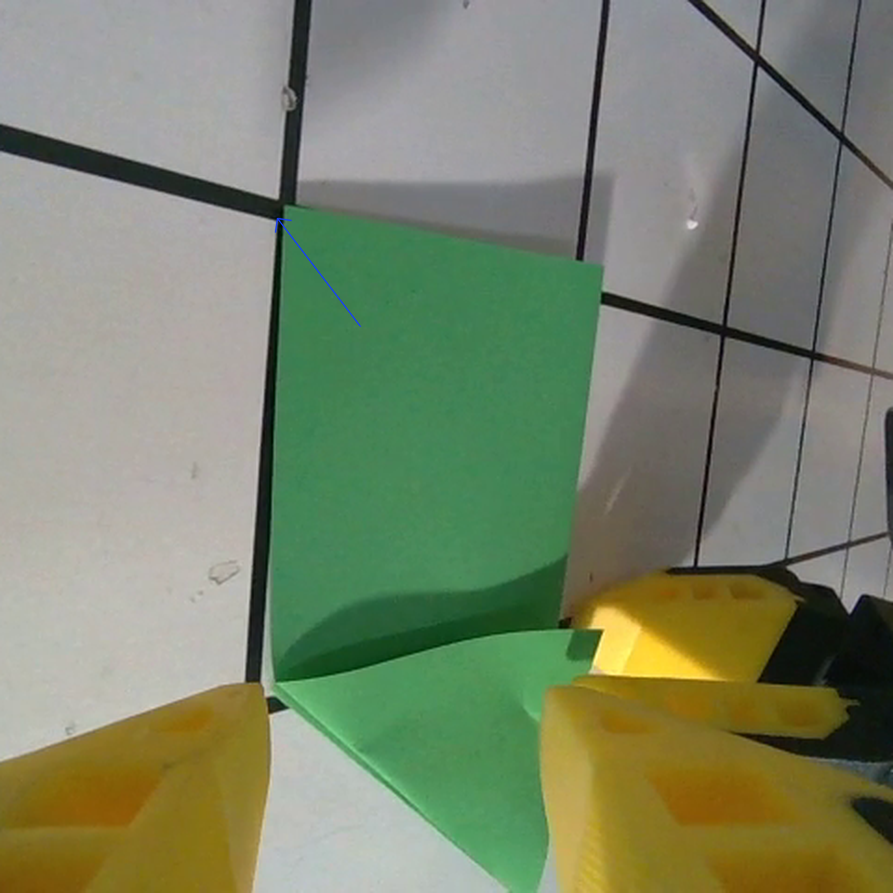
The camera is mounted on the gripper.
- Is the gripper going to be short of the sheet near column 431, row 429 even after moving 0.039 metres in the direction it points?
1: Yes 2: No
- 1
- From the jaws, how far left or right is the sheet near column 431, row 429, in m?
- Right: 0.008 metres
